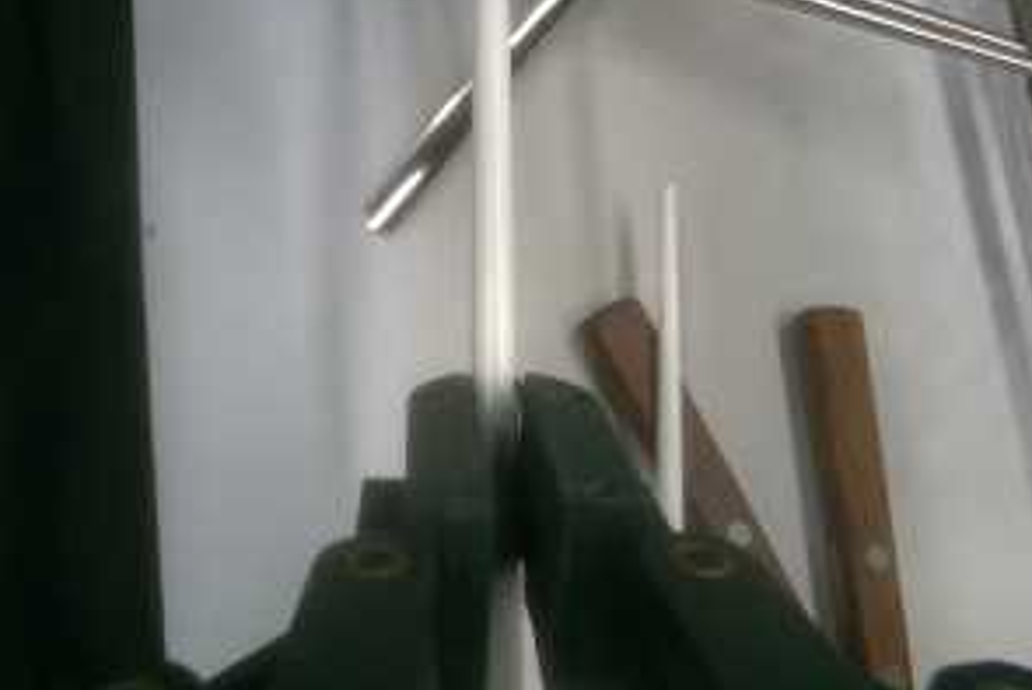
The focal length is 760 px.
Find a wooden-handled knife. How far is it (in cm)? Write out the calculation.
Pixel: (830, 327)
Edge pixels: (825, 508), (887, 498)
Apparent size = √((887 − 825)² + (508 − 498)²) = 63 px
Actual size ≈ 1.4 cm
Distance from the camera = focal length × actual size / apparent size = 760 × 1.4 / 63 = 16.9 cm
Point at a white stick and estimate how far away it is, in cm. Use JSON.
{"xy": [669, 320], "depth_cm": 17.9}
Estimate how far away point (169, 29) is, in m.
0.193
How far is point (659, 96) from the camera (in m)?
0.205
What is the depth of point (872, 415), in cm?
18.5
